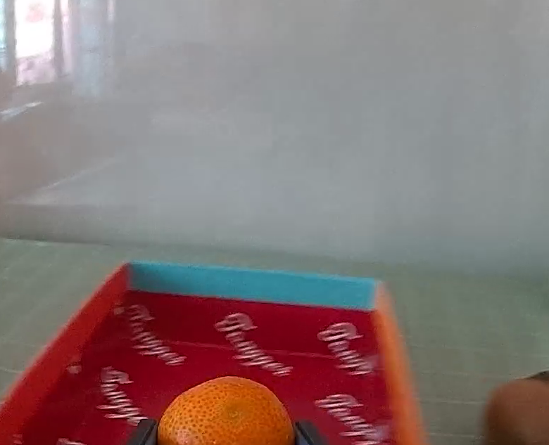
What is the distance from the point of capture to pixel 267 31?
491mm

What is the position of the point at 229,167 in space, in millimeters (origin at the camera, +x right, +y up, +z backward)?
(-45, 56, -532)

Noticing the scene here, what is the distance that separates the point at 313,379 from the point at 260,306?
0.192ft

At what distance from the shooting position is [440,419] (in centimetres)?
28.6

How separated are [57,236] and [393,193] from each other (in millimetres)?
380

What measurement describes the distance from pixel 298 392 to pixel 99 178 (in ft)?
1.183

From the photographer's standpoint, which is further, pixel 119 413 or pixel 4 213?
pixel 4 213

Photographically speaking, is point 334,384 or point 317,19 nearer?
point 334,384

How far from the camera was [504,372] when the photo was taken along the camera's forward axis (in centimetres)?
33.4

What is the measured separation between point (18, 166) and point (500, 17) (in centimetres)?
54.3

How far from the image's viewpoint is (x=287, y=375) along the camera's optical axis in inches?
12.59

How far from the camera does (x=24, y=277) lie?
0.444m

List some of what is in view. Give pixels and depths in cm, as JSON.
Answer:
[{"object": "orange mandarin", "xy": [226, 440], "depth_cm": 11.4}, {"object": "open box", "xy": [360, 344], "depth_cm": 33.8}]

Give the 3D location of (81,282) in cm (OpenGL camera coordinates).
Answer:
(-16.8, -5.0, -43.8)

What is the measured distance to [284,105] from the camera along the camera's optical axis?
508 millimetres

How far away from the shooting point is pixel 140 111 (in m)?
0.531

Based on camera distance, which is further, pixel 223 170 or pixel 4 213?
pixel 4 213

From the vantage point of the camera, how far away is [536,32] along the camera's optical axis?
446 mm
